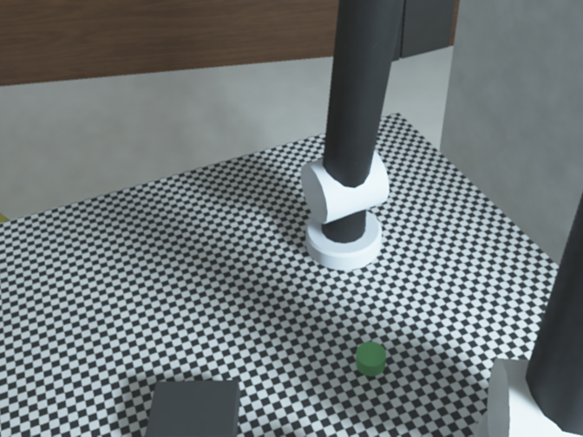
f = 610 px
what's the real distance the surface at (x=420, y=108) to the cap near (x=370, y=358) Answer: approx 83.2 in
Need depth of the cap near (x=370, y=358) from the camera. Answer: Close to 29.8 in.
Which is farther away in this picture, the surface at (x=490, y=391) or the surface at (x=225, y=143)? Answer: The surface at (x=225, y=143) is deeper.
